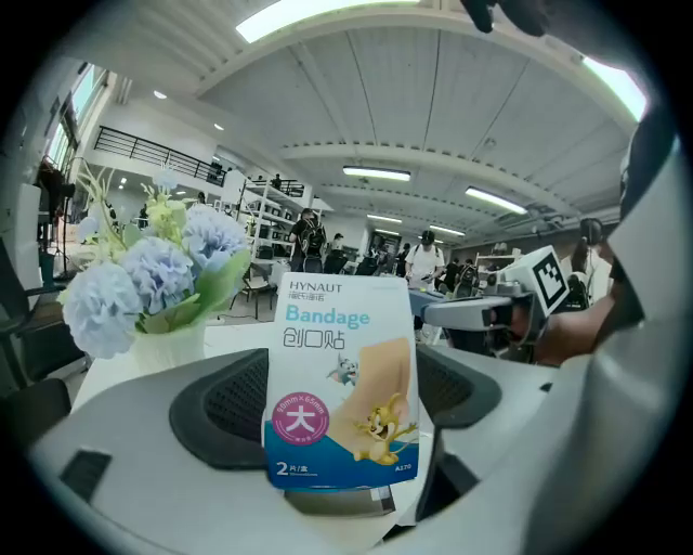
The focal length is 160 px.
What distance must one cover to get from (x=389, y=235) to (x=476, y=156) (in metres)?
3.54

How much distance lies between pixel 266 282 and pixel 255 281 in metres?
0.20

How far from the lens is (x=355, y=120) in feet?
5.71

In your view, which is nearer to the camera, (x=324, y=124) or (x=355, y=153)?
(x=324, y=124)

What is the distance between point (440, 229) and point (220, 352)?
5759 millimetres

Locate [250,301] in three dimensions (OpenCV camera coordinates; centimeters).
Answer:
(-151.1, 47.0, 241.6)

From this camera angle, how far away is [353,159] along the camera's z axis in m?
2.75

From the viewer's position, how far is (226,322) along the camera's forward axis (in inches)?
66.63

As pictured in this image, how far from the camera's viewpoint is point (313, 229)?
2.17m

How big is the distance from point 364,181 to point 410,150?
44.54 inches

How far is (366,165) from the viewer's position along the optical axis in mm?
2800

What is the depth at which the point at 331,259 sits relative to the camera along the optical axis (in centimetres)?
310.3

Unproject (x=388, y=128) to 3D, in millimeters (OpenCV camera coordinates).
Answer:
(605, -1979, 1760)

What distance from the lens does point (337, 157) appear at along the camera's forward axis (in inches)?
104.83

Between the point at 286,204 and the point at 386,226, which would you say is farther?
the point at 386,226

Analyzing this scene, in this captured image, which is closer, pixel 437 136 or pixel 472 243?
pixel 437 136

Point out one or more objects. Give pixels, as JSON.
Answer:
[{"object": "small package", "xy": [344, 379]}]

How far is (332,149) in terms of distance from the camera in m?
2.39
